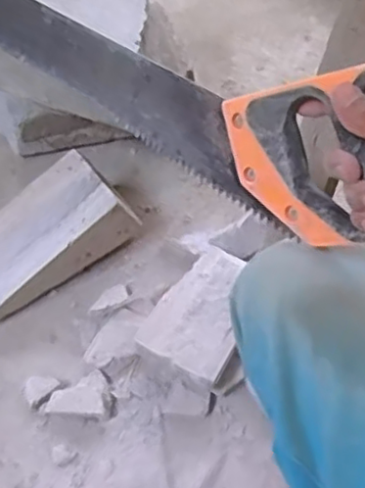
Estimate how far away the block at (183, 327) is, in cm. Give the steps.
Endpoints: (229, 254), (167, 380)
Physical size ≈ 16.1 cm
Size in the image = sqrt((229 - 167)^2 + (380 - 254)^2) = 140 px
Focal length ≈ 660 px
Distance from the camera = focal length * physical size / size in the image = 660 * 16.1 / 140 = 75.9 cm
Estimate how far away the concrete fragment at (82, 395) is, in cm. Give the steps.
Endpoints: (42, 407), (113, 407)
Physical size ≈ 7.6 cm
Size in the image = 113 - 42 = 71 px
Distance from the camera = focal length * physical size / size in the image = 660 * 7.6 / 71 = 70.6 cm
